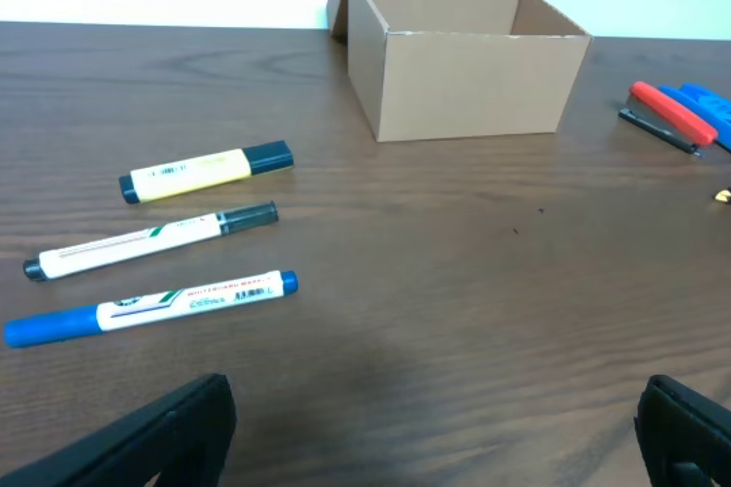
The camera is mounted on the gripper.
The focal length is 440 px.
Operator: Swiping the blue marker at 64,325 toward the gripper: right or left, from the camera's view?
Robot: Right
Operator: Sliding the blue marker at 64,325 straight sideways out of the frame, which way is the longer trip, right or left?
Robot: Right
